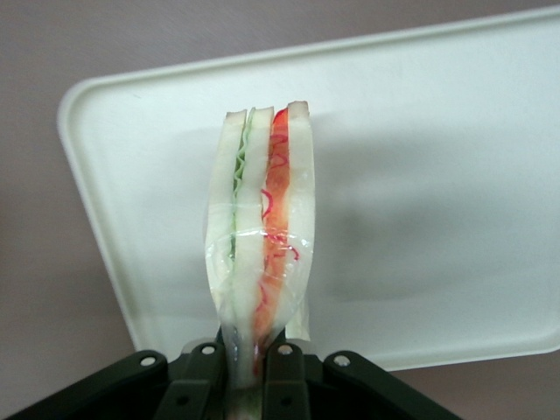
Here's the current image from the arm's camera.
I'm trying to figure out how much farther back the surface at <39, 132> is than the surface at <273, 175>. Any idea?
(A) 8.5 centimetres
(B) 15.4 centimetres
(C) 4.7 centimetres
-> (A)
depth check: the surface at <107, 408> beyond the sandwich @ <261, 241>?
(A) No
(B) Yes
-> (A)
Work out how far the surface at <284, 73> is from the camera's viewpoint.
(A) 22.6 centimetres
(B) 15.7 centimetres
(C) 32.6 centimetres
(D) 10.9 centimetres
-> (A)
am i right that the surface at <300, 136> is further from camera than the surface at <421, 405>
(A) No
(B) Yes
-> (B)
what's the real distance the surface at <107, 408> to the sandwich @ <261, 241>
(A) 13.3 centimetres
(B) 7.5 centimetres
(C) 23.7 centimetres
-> (B)
